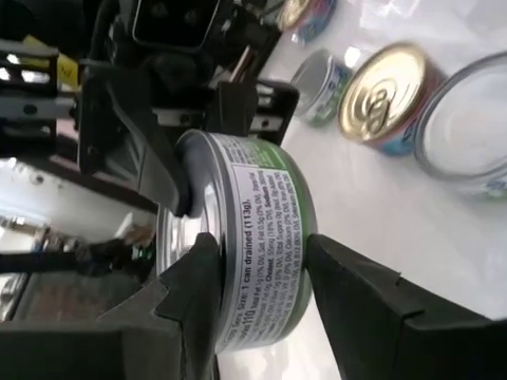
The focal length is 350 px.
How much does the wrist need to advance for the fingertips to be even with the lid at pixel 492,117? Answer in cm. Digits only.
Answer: 10.6
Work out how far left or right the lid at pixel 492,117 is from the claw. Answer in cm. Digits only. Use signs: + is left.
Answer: -14.0
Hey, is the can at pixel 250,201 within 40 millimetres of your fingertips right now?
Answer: yep
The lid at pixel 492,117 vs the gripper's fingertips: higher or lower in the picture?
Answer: higher
